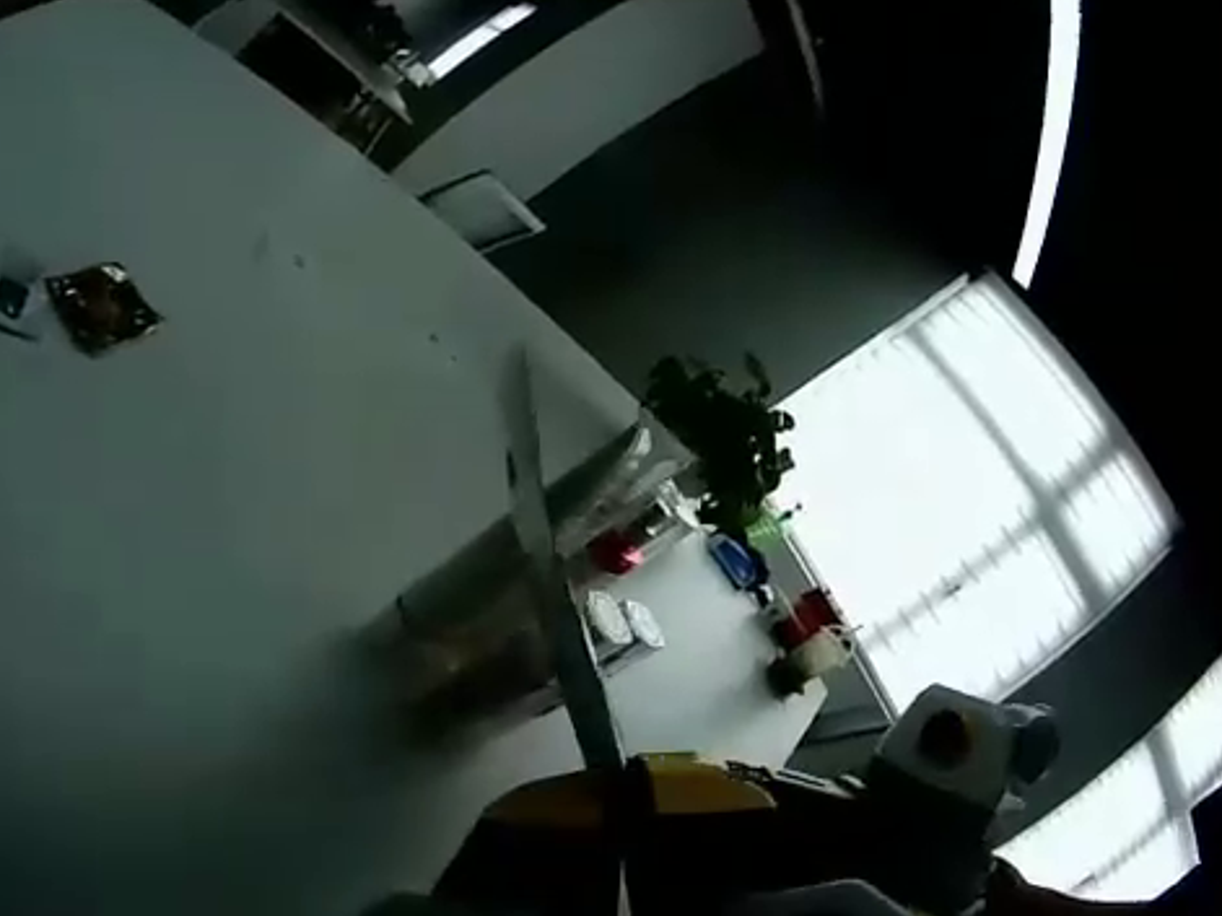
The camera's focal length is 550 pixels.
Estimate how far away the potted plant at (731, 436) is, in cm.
111.4
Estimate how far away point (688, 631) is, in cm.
77.5
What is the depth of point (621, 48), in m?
2.070
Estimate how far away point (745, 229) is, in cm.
276.4
